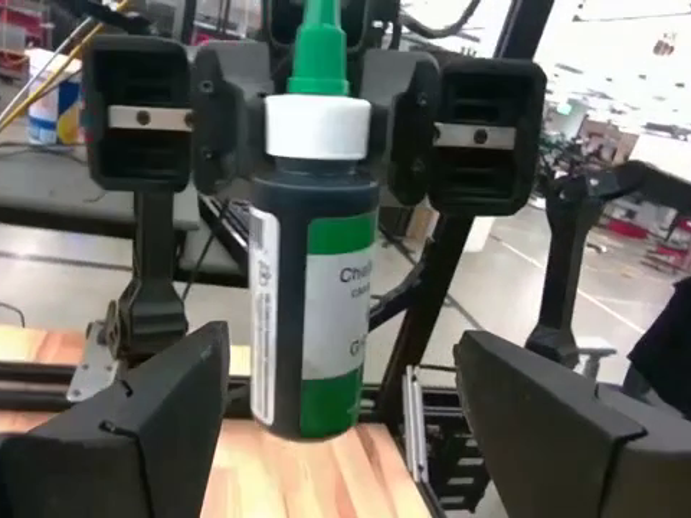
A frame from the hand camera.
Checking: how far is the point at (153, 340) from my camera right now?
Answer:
Somewhere near 54.5 centimeters.
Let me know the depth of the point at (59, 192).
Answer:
Its depth is about 82.8 centimeters.
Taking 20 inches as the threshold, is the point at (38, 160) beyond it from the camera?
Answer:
Yes.
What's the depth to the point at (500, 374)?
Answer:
Estimated at 8.9 centimeters.
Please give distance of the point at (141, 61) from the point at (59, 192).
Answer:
They're about 79.0 centimeters apart.
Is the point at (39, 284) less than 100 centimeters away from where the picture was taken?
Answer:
No.
